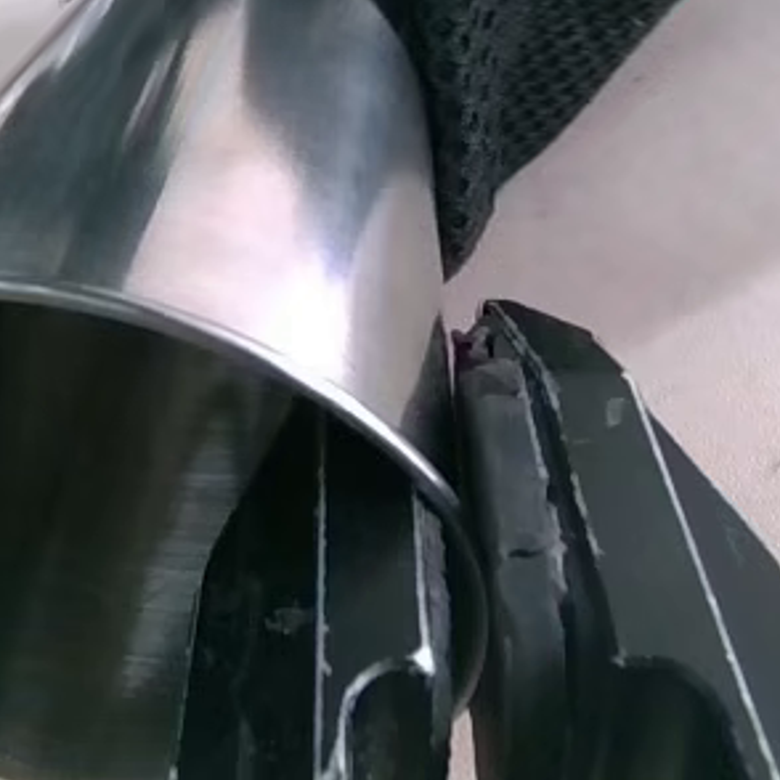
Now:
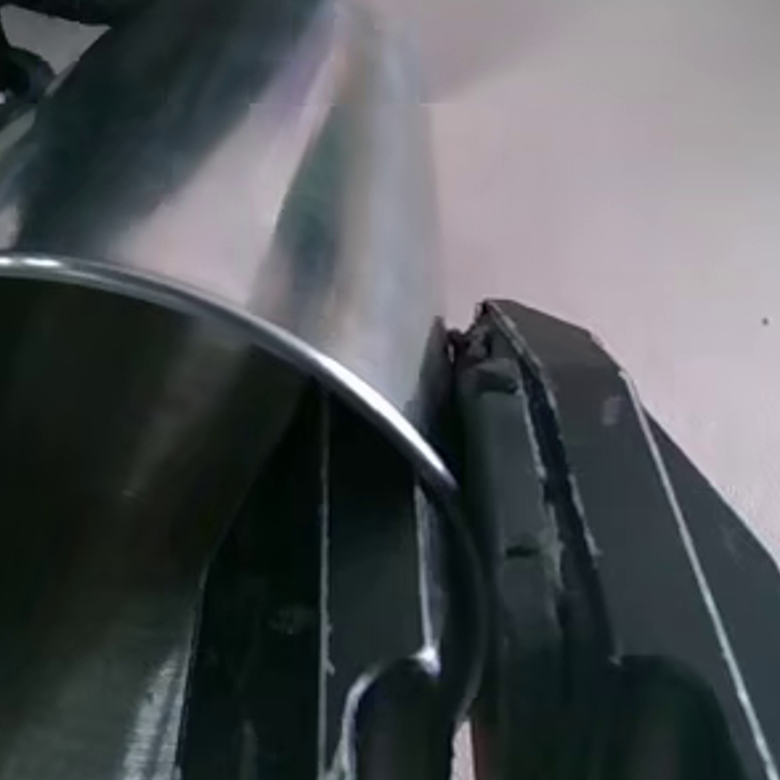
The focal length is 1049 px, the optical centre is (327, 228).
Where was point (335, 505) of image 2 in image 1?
on the gripper
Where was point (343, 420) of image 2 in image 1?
on the gripper
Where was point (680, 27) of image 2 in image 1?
out of view
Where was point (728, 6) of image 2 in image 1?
out of view
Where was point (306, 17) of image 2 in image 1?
moved
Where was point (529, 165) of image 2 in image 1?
out of view
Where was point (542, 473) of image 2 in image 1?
on the gripper
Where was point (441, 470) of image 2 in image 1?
on the gripper
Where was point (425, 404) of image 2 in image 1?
on the gripper
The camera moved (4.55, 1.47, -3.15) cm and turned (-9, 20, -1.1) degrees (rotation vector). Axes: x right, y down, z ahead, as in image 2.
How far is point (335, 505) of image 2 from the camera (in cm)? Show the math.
Match in image 1: it moves with the camera, so can't triangulate
Depth ≈ 6.5 cm
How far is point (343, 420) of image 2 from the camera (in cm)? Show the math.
Match in image 1: it moves with the camera, so can't triangulate
Depth ≈ 7.2 cm
